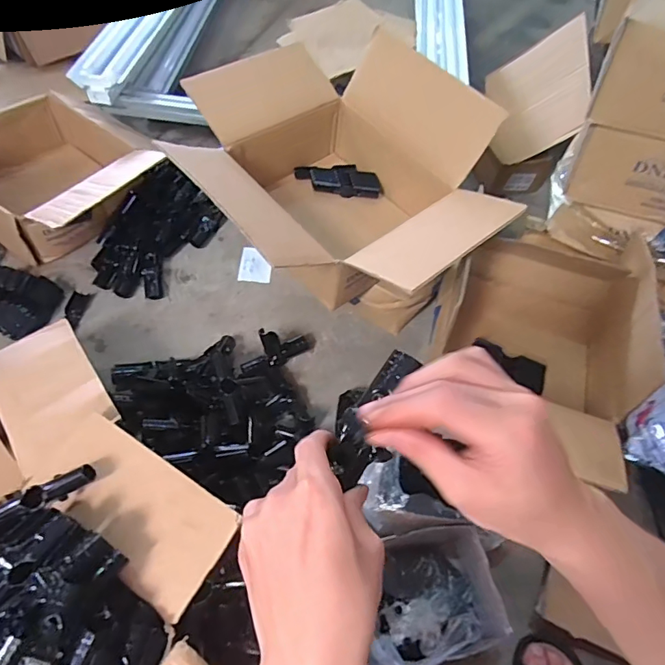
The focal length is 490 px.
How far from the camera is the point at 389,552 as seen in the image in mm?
691

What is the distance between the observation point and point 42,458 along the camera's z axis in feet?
2.089

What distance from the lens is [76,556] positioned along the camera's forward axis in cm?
52.7

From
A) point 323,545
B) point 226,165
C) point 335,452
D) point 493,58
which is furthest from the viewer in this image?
point 493,58

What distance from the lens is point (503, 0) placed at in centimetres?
180.7

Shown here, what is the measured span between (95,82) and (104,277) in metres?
0.443

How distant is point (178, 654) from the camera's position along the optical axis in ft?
1.798

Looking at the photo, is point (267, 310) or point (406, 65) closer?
point (406, 65)

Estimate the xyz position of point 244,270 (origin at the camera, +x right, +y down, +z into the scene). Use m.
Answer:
(-0.186, -0.131, 1.038)

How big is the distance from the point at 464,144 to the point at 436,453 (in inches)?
25.96

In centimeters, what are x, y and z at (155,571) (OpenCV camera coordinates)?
(-21.0, 28.4, 58.3)

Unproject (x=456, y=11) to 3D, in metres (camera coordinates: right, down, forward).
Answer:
(0.333, -0.865, 1.324)

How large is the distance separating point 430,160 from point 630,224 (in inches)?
13.45

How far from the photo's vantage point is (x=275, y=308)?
99.5 cm

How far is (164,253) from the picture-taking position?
3.353 ft

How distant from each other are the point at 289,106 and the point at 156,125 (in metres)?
0.542

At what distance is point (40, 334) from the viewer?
2.595ft

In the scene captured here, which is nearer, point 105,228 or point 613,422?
point 613,422

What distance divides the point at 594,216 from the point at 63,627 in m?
0.924

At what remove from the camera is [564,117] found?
3.490ft

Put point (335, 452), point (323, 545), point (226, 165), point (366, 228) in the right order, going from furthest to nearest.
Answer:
point (366, 228)
point (226, 165)
point (335, 452)
point (323, 545)

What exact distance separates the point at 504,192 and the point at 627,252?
428 mm

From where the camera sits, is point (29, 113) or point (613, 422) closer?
point (613, 422)
